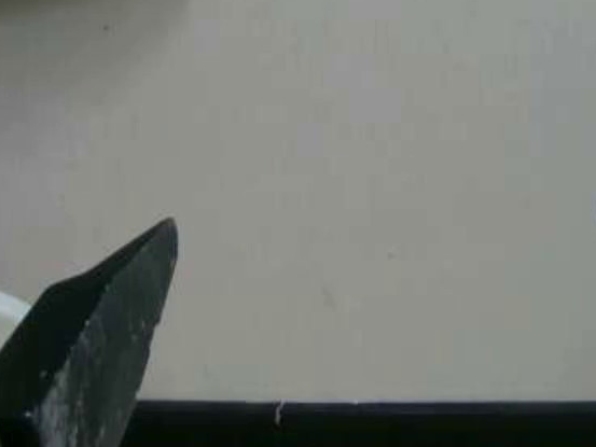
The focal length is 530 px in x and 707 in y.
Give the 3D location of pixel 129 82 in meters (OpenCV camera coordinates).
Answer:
(-0.150, -0.096, 0.483)

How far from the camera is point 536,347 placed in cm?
56.9

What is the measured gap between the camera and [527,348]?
1.874 ft

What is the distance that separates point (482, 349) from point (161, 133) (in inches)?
14.98

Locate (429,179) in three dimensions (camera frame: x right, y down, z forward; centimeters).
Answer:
(12.8, -3.2, 49.7)

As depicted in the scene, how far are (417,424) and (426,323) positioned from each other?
9.5 cm

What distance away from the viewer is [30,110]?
0.50 meters

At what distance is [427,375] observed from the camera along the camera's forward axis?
0.60 metres

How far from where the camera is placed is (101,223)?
0.55 m

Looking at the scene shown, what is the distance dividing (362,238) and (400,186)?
5.7 centimetres

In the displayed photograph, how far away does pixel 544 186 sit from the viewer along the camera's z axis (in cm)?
49.1

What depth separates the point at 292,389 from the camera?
2.021 ft

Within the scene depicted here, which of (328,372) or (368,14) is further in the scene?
(328,372)

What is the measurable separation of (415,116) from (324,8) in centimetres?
11.2

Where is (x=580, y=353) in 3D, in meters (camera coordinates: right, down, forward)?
(0.319, 0.111, 0.569)

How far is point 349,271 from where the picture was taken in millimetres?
546

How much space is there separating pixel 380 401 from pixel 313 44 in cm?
32.4

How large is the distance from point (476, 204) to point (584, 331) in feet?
0.59

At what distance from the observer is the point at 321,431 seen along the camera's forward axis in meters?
0.61
